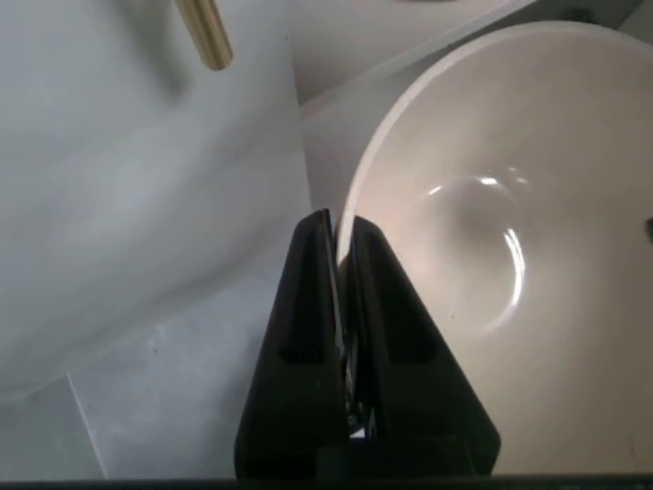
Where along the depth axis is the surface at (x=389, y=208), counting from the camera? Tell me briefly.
The estimated depth of the surface at (x=389, y=208) from the camera is 158 mm.
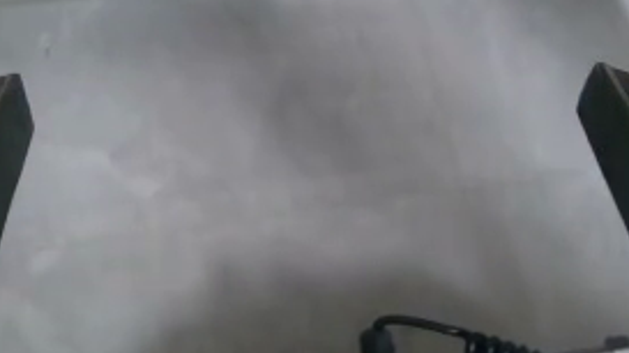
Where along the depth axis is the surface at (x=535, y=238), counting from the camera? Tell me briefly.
The estimated depth of the surface at (x=535, y=238) from the camera is 825 mm.
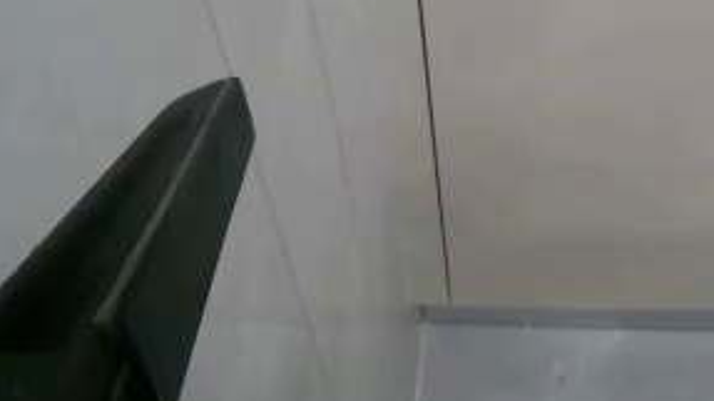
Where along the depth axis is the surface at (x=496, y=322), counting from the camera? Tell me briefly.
The estimated depth of the surface at (x=496, y=322) from the camera is 808 mm.
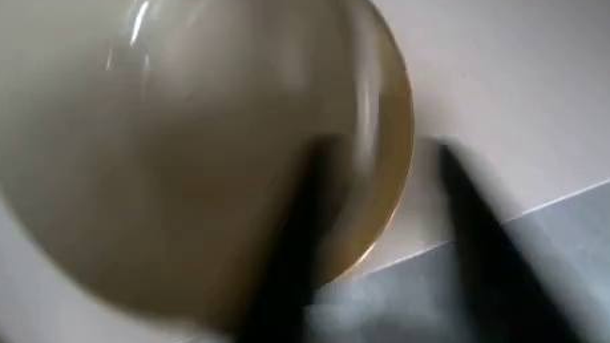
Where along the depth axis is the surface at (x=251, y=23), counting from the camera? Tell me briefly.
The estimated depth of the surface at (x=251, y=23) from the camera is 161 mm.
